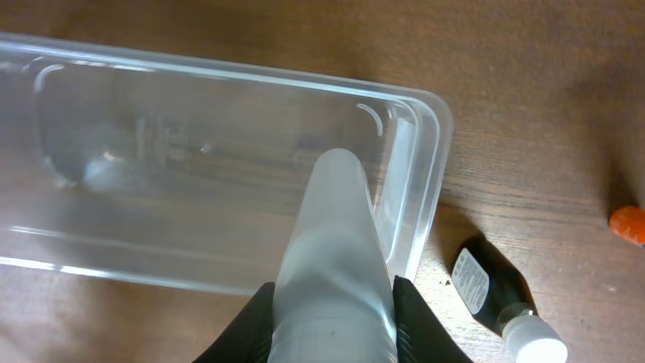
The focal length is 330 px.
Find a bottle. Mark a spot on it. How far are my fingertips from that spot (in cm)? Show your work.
Where the fingertips would meet: at (318, 300), depth ≈ 9.5 cm
Bottle: at (489, 282), depth ≈ 23.9 cm
Forward = object depth − fingertip depth = 23.9 − 9.5 = 14.4 cm
Right of the fingertips ≈ 12.5 cm
Down from the fingertips ≈ 4.1 cm
Straight-line distance = √(forward² + right² + down²) = √(14.4² + 12.5² + 4.1²) = 19.5 cm
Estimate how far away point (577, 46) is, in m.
0.246
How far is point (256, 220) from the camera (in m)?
0.296
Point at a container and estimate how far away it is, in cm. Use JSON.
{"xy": [162, 145], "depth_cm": 27.8}
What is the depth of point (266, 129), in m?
0.271
